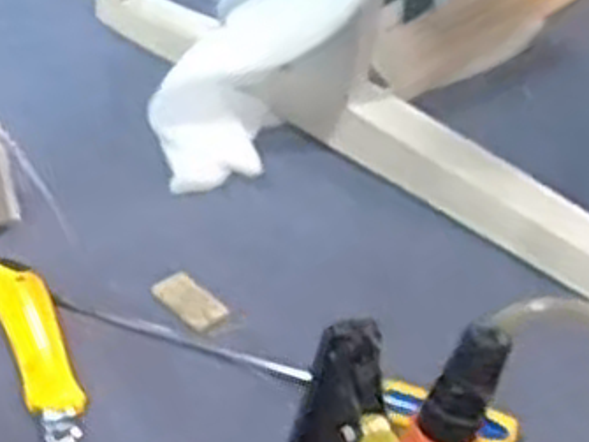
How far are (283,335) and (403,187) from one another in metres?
0.173

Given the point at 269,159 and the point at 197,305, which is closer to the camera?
the point at 197,305

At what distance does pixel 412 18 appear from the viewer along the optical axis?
1.104 metres

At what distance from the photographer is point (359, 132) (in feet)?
3.129

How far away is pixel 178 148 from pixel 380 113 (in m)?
0.153

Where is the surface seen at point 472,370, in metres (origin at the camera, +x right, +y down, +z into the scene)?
(0.066, 0.055, 0.477)

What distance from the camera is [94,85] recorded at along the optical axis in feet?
3.334

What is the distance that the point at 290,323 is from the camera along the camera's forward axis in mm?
830

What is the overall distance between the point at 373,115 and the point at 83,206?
225 mm

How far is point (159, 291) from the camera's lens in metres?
0.840

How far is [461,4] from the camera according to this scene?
3.657ft

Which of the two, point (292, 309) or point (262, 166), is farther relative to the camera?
point (262, 166)

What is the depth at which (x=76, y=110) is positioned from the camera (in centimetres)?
99.3

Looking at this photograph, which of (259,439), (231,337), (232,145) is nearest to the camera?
(259,439)

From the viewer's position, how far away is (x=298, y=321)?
32.78 inches

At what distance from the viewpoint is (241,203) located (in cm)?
93.1

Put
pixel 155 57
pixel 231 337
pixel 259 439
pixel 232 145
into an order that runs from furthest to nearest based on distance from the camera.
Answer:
pixel 155 57, pixel 232 145, pixel 231 337, pixel 259 439

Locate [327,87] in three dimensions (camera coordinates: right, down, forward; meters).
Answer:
(0.025, -0.100, 0.959)

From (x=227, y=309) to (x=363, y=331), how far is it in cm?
28.9

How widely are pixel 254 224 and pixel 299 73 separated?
5.26 inches

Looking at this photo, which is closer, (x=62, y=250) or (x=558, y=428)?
(x=558, y=428)

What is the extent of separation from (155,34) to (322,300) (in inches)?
12.49

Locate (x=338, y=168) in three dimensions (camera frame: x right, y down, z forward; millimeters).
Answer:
(33, -40, 957)
